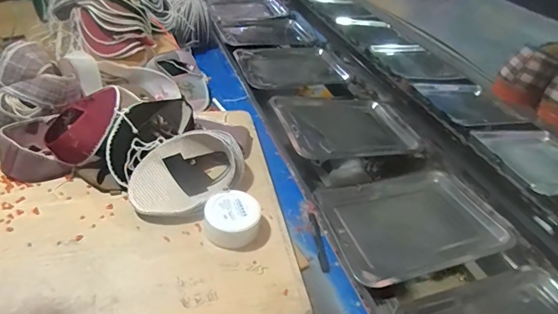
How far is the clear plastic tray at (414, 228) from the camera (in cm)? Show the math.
Edges: (348, 266), (505, 219)
True size ≈ 34.3 cm
Size in pixels = √((505 − 348)² + (266 − 219)²) = 164 px
Focal length ≈ 400 px
Depth = focal length × true size / size in pixels = 400 × 34.3 / 164 = 83.7 cm
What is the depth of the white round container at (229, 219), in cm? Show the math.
Edges: (232, 189), (232, 248)
True size ≈ 11.0 cm
Size in pixels = 248 − 189 = 59 px
Depth = focal length × true size / size in pixels = 400 × 11.0 / 59 = 74.6 cm
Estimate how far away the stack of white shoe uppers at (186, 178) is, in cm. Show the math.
Edges: (134, 208), (235, 139)
True size ≈ 24.2 cm
Size in pixels = √((235 − 134)² + (208 − 139)²) = 122 px
Depth = focal length × true size / size in pixels = 400 × 24.2 / 122 = 79.3 cm
